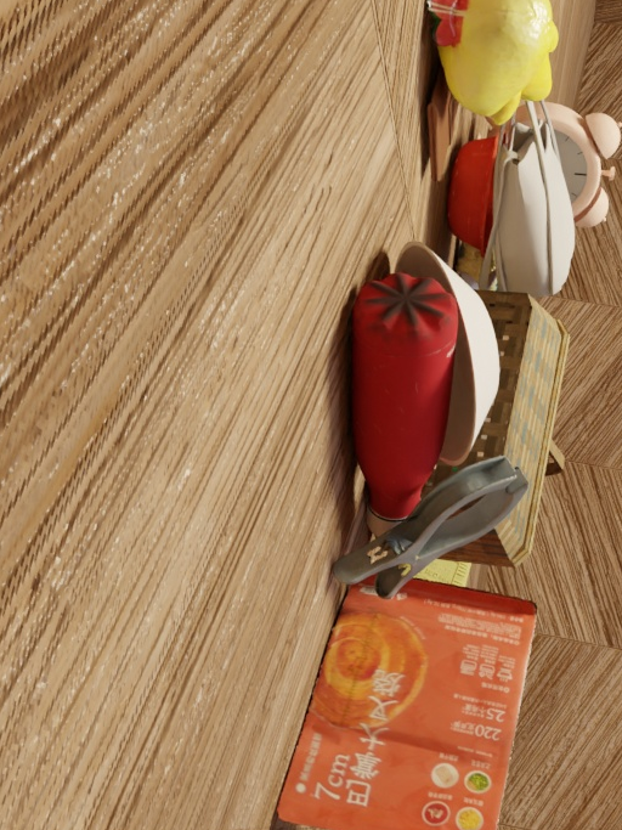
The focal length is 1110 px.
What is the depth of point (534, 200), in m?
1.061
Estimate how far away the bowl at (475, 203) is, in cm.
114.4
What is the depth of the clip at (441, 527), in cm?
86.8
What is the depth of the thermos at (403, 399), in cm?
83.8
